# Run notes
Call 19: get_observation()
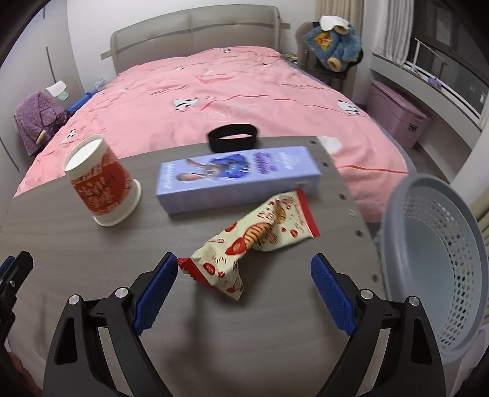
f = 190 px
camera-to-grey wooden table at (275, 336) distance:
11.2 cm
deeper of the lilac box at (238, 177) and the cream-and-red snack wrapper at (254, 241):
the lilac box
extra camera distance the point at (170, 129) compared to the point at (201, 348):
29.3 cm
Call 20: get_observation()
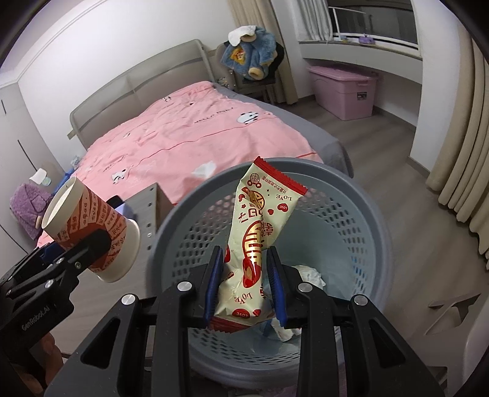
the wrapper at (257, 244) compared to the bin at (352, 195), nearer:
the wrapper
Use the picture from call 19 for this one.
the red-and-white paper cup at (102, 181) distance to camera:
13.7 cm
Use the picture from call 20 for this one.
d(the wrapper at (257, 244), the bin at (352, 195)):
14.7 cm
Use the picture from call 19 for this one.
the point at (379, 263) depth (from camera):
13.9 cm
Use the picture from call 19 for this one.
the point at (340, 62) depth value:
91.0 cm
